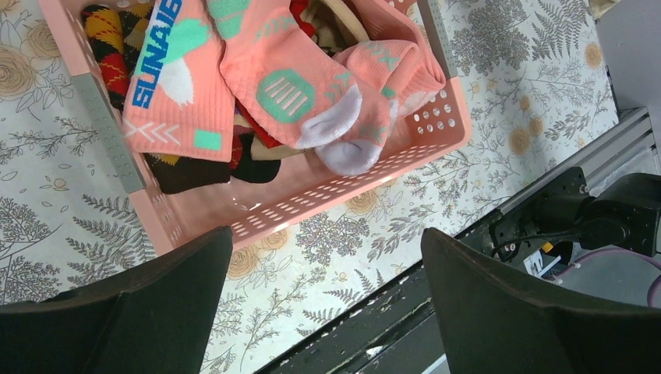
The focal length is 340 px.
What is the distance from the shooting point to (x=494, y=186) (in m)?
0.455

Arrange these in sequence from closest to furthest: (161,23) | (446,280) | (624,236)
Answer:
(446,280) < (161,23) < (624,236)

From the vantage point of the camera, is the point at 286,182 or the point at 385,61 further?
the point at 286,182

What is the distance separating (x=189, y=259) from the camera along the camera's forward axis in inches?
4.09

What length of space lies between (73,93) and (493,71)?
18.61 inches

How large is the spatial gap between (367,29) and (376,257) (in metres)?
0.246

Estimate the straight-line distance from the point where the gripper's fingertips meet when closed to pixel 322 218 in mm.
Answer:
212

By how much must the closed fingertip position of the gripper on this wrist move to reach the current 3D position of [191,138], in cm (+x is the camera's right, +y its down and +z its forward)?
(-10.7, -5.9, 10.8)

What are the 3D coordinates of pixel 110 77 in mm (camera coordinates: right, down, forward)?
(-156, -80, 232)

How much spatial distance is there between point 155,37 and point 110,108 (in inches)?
2.23

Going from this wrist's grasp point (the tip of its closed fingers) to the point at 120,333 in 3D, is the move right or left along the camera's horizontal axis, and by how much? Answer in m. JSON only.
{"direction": "left", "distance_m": 0.043}

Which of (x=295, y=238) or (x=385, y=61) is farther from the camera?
(x=295, y=238)

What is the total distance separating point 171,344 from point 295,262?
260 millimetres

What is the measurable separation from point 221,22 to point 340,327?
1.042 ft

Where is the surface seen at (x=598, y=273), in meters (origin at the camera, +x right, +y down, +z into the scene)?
(0.427, 0.132, 0.531)

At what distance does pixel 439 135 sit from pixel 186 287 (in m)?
0.307

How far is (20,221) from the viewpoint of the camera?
26.4 cm

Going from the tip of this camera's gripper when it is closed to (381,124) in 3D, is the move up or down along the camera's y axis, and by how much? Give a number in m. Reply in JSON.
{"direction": "up", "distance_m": 0.076}

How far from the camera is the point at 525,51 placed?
471 millimetres

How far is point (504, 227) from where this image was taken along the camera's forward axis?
44.9cm

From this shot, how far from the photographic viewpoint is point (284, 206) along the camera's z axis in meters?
0.312

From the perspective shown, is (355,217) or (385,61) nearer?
(385,61)

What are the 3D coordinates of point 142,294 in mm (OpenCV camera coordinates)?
(-45, 25, 79)

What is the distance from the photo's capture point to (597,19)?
1.831 ft

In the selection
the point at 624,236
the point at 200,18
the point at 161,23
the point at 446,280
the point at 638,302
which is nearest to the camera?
the point at 446,280

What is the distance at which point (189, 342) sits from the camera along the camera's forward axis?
10.5cm

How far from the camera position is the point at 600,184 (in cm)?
53.9
